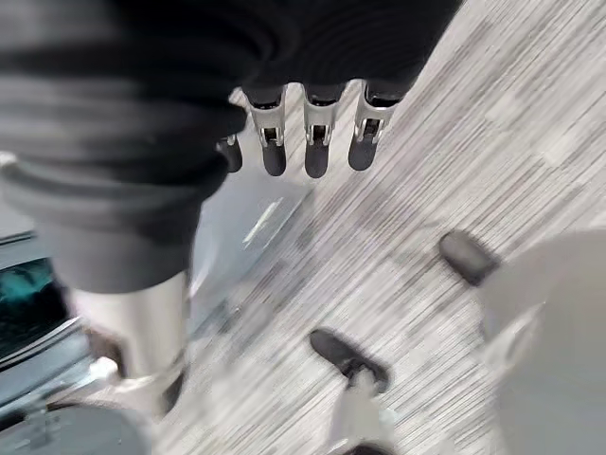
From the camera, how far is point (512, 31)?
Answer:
49.9 cm.
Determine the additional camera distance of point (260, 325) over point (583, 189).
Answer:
23.9 cm.
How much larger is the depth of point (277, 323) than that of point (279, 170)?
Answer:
Depth difference is 53.0 cm.
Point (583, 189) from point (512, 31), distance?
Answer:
That's roughly 28.8 cm.
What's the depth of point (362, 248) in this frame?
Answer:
Around 61.6 cm.
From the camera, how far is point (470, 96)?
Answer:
Looks like 52.6 cm.
